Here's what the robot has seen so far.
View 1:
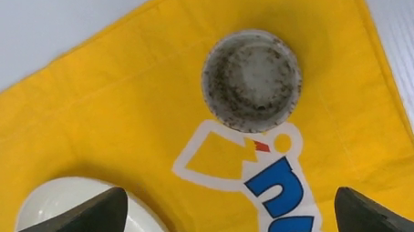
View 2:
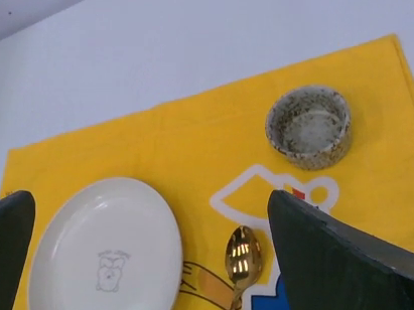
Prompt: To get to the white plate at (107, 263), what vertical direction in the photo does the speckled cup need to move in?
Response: Down.

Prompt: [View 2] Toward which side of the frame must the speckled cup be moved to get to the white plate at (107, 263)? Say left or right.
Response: Left.

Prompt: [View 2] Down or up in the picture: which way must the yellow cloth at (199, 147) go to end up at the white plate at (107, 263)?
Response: Down.

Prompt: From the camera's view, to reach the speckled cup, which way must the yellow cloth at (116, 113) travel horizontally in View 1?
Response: Right.

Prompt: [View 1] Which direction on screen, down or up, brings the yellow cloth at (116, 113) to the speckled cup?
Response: Up.

